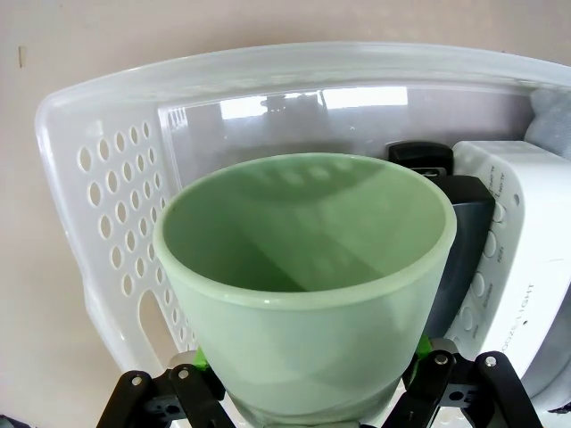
The image puts the spot at (528, 21) at a depth of 12.4 cm.
The pale green cup @ (303, 295) appears at a camera distance of 6.1 cm.
The spot at (418, 74) sits 13.3 cm from the camera.
The distance of the spot at (528, 21) from the pale green cup @ (303, 295) is about 20.0 cm.
Weighing the spot at (8, 191) against the spot at (312, 194) for camera distance, the nearer is the spot at (312, 194).
The real-world distance between the spot at (409, 333) and the spot at (312, 194) is approximately 6.3 cm.
The camera is separated from the spot at (245, 226) by 12.0 cm.
